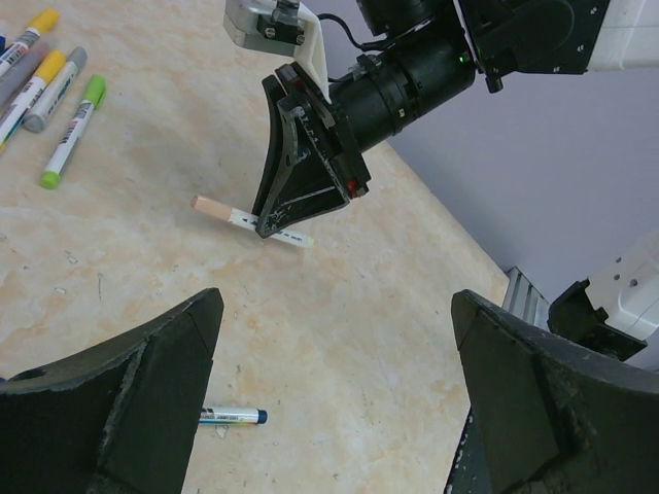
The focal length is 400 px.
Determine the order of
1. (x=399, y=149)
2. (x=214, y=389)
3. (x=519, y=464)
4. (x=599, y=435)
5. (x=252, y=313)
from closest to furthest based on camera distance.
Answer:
(x=599, y=435), (x=519, y=464), (x=214, y=389), (x=252, y=313), (x=399, y=149)

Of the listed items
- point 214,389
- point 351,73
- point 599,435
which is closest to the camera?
point 599,435

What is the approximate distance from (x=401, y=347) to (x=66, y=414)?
373mm

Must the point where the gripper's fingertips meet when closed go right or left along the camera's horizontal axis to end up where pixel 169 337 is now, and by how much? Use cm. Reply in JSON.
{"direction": "left", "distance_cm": 4.4}

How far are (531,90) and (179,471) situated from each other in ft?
2.431

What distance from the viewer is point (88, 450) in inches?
2.77

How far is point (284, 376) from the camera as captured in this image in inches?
11.98

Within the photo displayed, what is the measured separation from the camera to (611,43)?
0.255 metres

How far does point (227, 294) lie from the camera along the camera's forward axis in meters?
0.315

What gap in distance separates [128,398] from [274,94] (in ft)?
0.798

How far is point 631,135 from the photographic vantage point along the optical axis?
0.621 meters

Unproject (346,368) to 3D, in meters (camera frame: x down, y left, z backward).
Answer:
(0.105, -0.010, -0.348)

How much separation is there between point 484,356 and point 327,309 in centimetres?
27.0

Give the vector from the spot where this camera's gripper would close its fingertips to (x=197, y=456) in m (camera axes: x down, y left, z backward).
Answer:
(0.103, 0.081, -0.084)

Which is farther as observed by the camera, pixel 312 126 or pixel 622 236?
pixel 622 236

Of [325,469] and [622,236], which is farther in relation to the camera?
[622,236]

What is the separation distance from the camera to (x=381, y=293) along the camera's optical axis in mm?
447

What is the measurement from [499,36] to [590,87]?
49.0 cm

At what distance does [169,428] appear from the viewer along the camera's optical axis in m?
0.103

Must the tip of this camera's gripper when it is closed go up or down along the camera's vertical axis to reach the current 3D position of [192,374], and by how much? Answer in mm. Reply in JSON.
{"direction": "down", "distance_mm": 18}

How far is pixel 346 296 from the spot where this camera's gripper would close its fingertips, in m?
0.259

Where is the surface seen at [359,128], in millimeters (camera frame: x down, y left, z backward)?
(-85, -18, -287)

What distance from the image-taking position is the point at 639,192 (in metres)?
0.641

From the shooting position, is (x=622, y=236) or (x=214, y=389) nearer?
(x=214, y=389)

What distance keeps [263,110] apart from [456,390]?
0.415 meters

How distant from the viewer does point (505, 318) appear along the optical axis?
0.110 meters

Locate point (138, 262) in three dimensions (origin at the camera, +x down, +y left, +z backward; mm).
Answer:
(11, 139, -284)
